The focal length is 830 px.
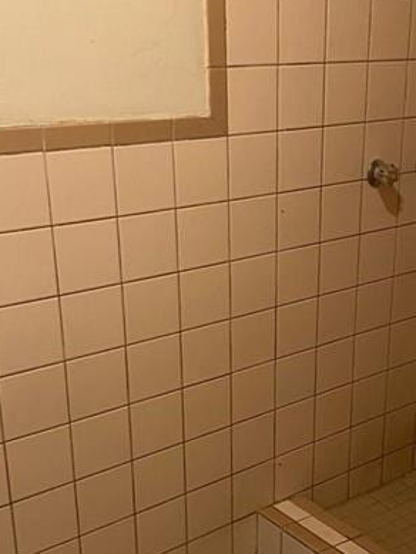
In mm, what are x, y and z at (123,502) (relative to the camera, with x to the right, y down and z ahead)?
(-198, 524, 1905)

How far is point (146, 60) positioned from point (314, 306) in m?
0.76

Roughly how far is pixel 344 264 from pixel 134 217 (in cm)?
64

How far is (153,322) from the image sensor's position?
1.85 metres

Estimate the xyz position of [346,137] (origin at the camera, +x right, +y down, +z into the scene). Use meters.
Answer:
(0.35, -0.34, 2.07)

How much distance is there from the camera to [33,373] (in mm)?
1712

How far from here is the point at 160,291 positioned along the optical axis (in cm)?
185

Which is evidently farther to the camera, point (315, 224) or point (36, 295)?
point (315, 224)

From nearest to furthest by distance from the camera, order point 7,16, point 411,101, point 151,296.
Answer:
point 7,16, point 151,296, point 411,101

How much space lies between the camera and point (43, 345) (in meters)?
1.71

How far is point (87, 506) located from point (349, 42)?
125 cm

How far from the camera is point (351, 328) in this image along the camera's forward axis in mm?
2221

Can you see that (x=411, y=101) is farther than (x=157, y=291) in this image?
Yes

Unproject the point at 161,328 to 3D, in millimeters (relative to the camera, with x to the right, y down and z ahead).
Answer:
(-103, 117, 1870)

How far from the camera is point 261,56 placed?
187 centimetres

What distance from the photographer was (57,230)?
1.68 meters

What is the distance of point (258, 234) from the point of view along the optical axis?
1972 mm

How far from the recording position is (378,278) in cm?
224

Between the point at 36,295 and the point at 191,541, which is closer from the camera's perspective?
the point at 36,295

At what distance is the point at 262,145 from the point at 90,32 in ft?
1.56

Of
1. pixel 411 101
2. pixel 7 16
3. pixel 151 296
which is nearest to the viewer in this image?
pixel 7 16

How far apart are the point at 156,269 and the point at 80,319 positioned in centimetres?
20

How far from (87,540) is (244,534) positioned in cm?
48
